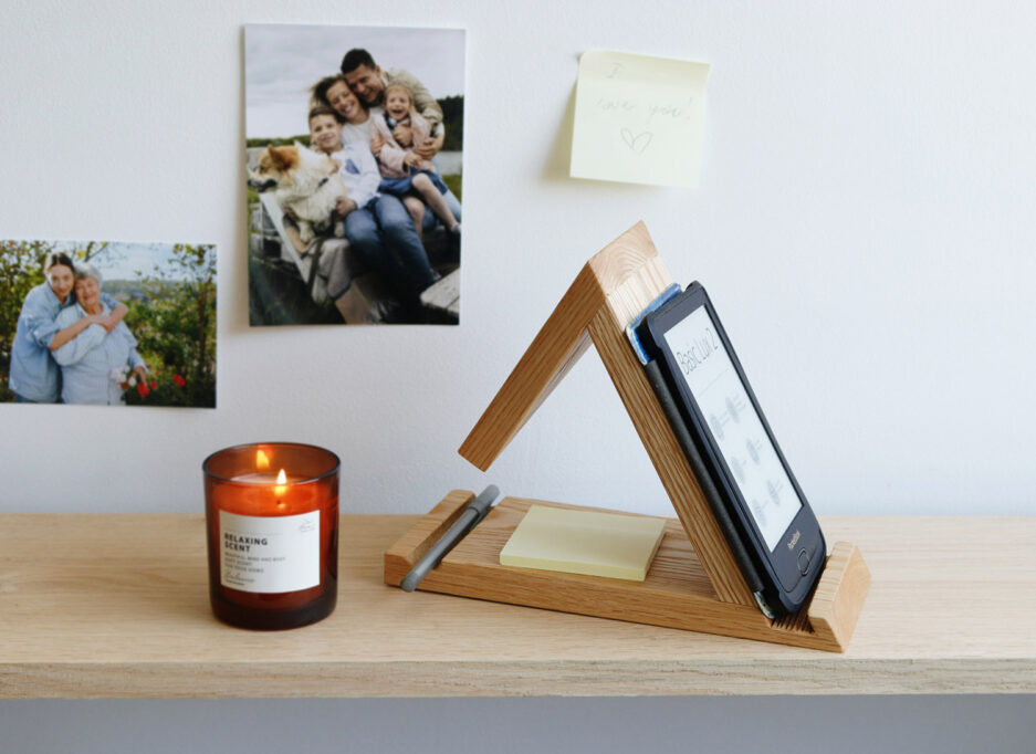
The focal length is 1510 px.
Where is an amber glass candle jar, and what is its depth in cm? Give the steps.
Pixel: (272, 533)
Edges: (270, 442), (272, 628)
Apparent span = sqrt((272 - 270)**2 + (628 - 442)**2) = 186 px
Actual span ~ 8.9 cm
Depth = focal length * actual span / apparent span = 1510 * 8.9 / 186 = 72.3 cm
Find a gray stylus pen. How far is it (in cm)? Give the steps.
Pixel: (451, 537)
Edges: (403, 589), (495, 485)
Apparent span = sqrt((495 - 403)**2 + (589 - 485)**2) = 139 px
Actual span ~ 7.4 cm
Depth = focal length * actual span / apparent span = 1510 * 7.4 / 139 = 80.4 cm
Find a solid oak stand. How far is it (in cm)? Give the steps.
Pixel: (683, 551)
Edges: (518, 365), (829, 650)
Apparent span = sqrt((829 - 518)**2 + (650 - 365)**2) = 422 px
Actual span ~ 20.7 cm
Depth = focal length * actual span / apparent span = 1510 * 20.7 / 422 = 74.1 cm
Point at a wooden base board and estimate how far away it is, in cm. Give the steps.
Pixel: (617, 596)
Edges: (388, 550), (856, 616)
Apparent span = sqrt((856 - 388)**2 + (616 - 550)**2) = 473 px
Actual span ~ 23.5 cm
Depth = focal length * actual span / apparent span = 1510 * 23.5 / 473 = 75.0 cm
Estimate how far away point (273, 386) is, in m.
0.886
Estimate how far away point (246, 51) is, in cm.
84.0
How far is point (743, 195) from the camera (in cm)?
87.6
